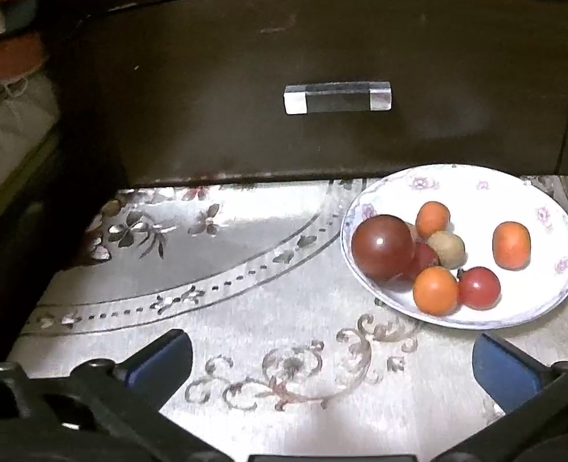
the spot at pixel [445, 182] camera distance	14.0 inches
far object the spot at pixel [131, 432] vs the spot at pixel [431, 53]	the spot at pixel [431, 53]
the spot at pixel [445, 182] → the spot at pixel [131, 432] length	13.4 inches
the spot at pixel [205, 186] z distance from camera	16.8 inches
